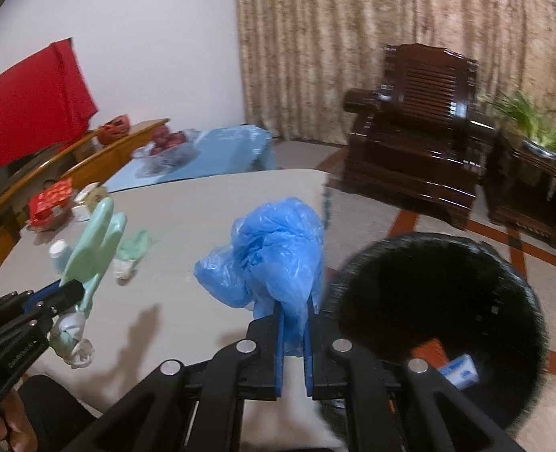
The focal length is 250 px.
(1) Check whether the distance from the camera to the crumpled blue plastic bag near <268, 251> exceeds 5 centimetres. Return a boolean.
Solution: True
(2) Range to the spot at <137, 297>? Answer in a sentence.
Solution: It's roughly 35.5 centimetres from the lens.
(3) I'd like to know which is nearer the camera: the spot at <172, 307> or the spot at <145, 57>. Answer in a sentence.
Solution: It's the spot at <172, 307>.
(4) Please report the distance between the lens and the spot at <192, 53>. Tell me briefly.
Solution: About 179.6 centimetres.
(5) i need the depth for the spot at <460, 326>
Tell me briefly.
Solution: Around 32.2 centimetres.
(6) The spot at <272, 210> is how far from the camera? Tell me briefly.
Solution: Depth: 13.7 centimetres.
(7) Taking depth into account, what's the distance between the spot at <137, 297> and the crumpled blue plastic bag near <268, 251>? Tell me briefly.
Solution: Somewhere around 34.4 centimetres.
